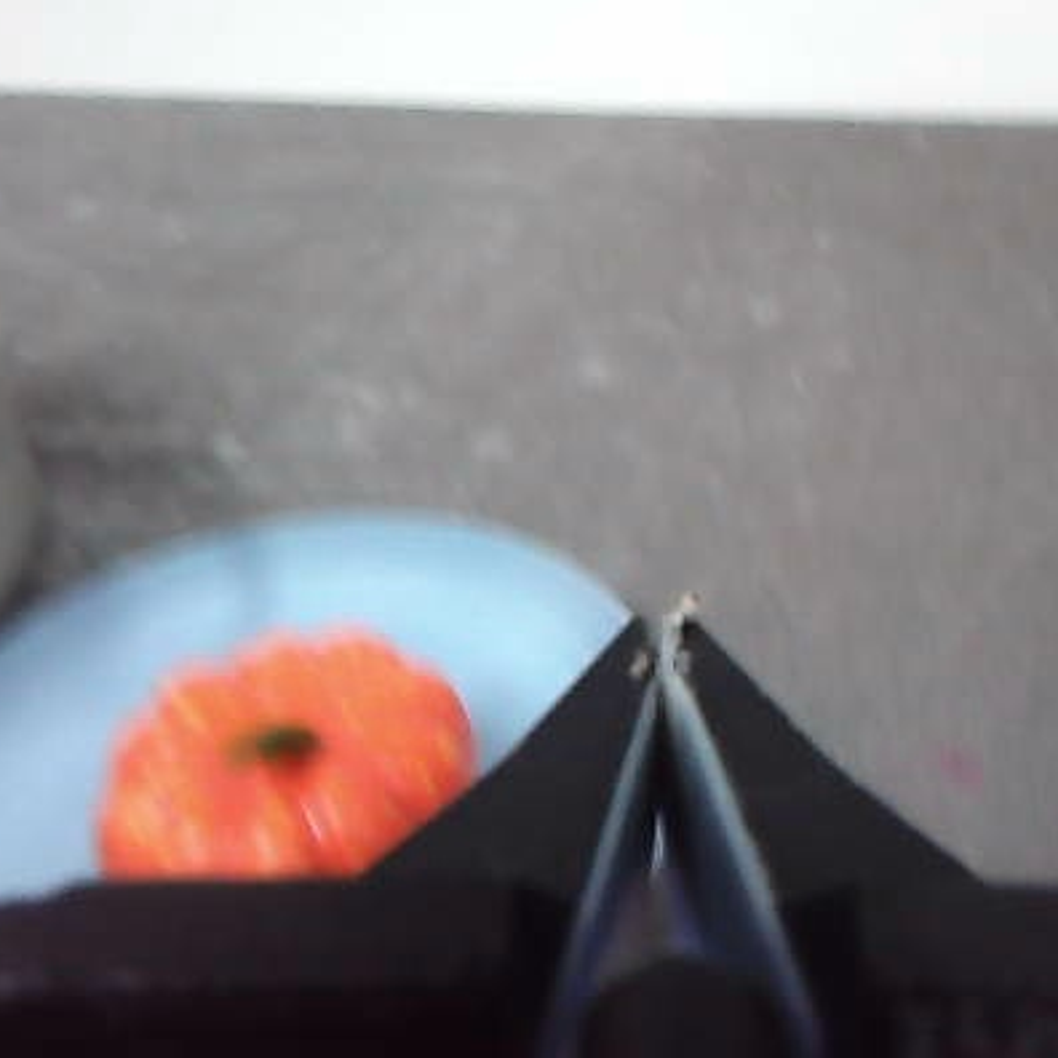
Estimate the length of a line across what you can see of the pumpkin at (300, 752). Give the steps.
True size ≈ 7.5 cm
Opposite edges: (113, 760), (470, 745)
Size in the image = √((470 − 113)² + (760 − 745)²) = 357 px
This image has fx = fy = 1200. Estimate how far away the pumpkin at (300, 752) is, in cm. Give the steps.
Depth = focal length × true size / size in the image = 1200 × 7.5 / 357 = 25.2 cm
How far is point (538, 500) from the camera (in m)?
0.42
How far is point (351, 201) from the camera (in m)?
0.67
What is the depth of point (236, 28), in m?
0.83
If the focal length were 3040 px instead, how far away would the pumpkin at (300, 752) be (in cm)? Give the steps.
Depth = focal length × true size / size in the image = 3040 × 7.5 / 357 = 63.9 cm
